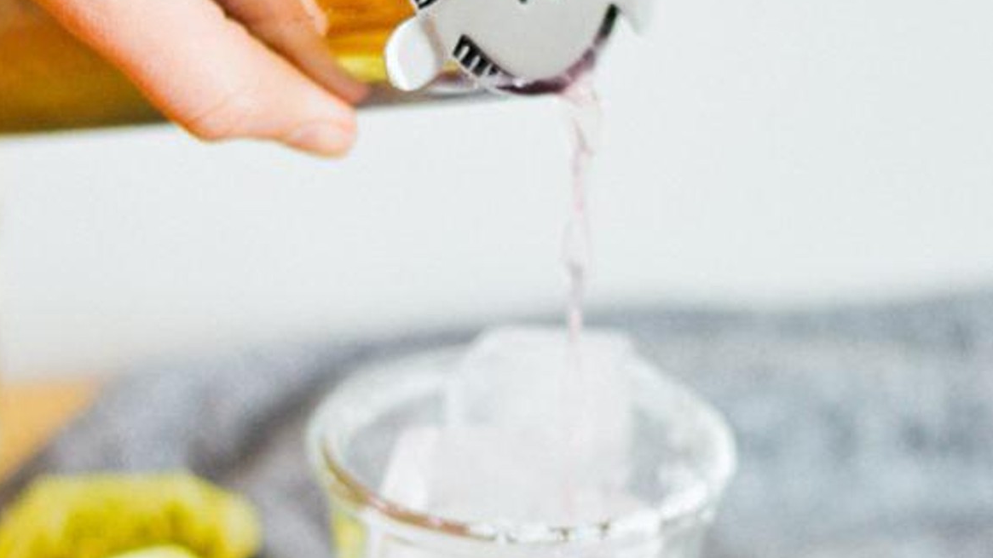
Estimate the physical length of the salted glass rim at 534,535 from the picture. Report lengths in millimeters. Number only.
87
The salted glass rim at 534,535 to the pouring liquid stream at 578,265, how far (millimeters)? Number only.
66
